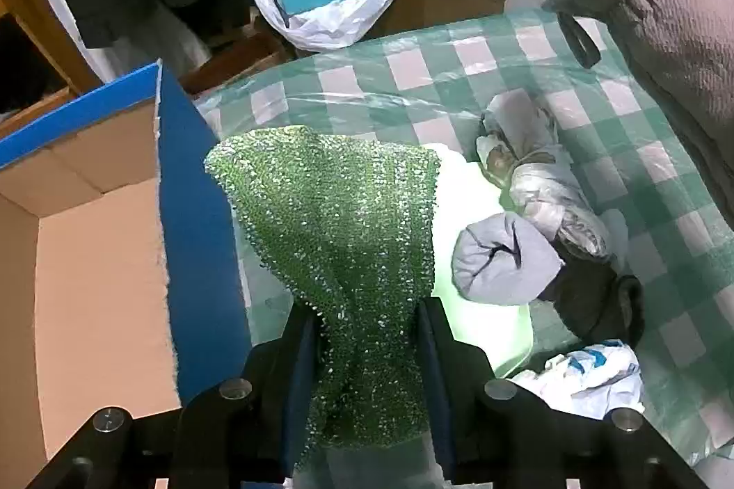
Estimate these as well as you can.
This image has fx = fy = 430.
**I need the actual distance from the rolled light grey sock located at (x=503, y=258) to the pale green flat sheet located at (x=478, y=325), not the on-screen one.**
4.7cm

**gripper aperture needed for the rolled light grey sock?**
5.9cm

